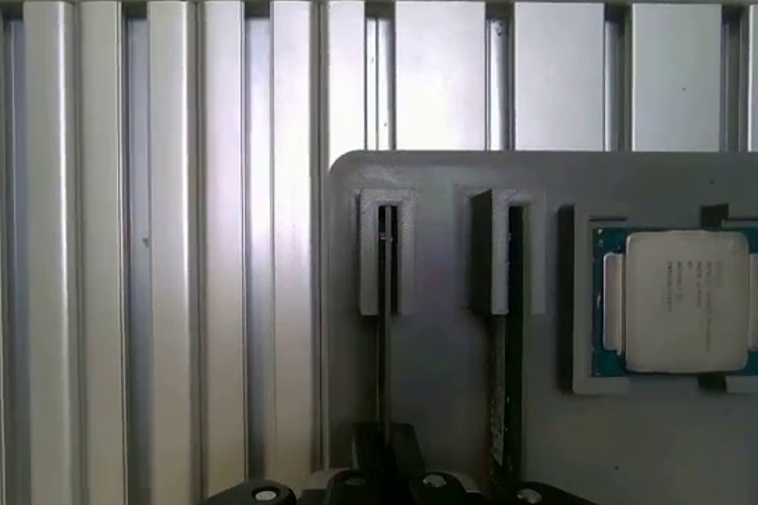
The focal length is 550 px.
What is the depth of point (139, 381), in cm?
18.1
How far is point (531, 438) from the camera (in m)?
0.174
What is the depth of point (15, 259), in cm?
17.9
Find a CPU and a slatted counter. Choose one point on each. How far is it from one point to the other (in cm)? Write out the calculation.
CPU: pixel (676, 301), depth: about 16.0 cm
Slatted counter: pixel (106, 280), depth: about 17.8 cm
Gap in the image plane: about 17.6 cm
Depth gap = 17.8 - 16.0 = 1.8 cm
Straight-line distance = sqrt(gap in the image plane^2 + depth gap^2) = sqrt(17.6^2 + 1.8^2) = 17.7 cm
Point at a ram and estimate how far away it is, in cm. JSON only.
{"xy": [385, 335], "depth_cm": 16.0}
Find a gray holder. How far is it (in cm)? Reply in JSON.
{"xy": [440, 391], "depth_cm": 17.3}
